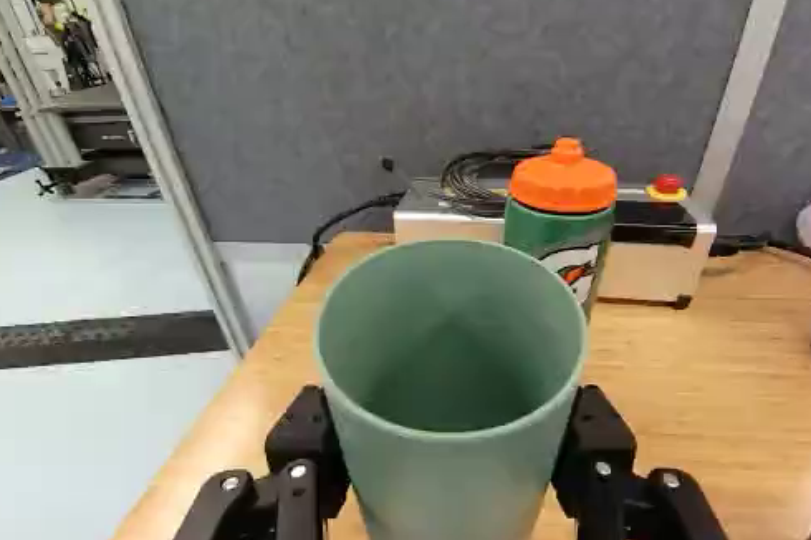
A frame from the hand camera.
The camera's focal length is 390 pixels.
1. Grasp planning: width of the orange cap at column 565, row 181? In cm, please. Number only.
6.4
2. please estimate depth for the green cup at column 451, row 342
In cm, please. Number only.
16.4
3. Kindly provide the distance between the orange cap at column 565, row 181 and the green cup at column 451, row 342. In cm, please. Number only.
13.5
